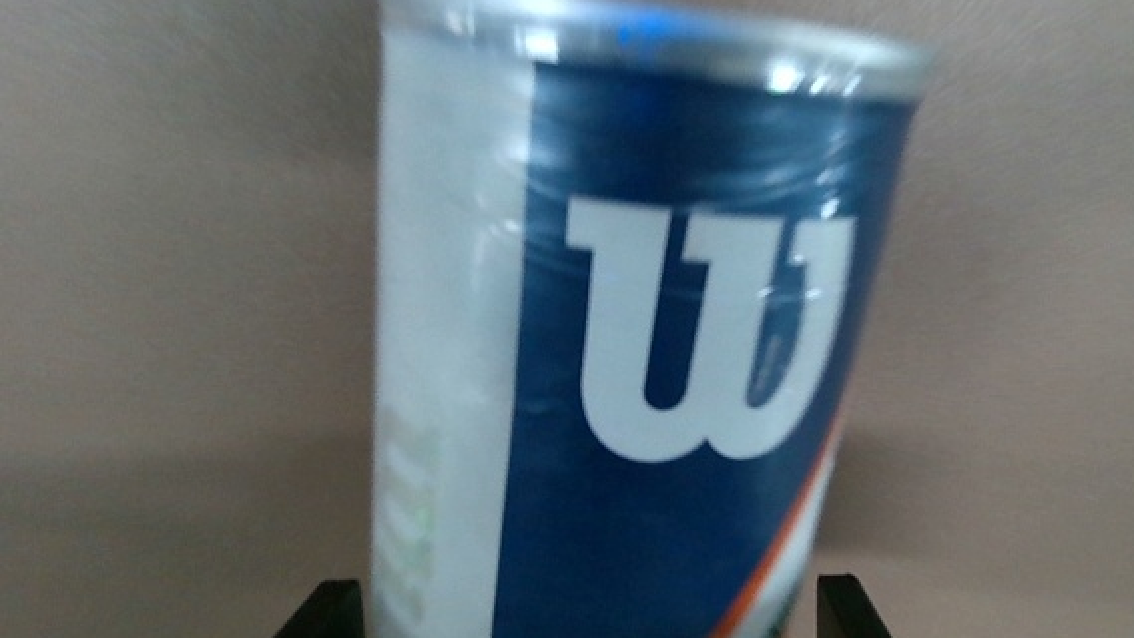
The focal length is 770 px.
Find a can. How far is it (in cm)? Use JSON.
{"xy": [634, 188], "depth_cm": 10.2}
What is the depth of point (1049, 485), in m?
0.166
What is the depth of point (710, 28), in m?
0.102
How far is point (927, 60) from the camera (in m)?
0.134
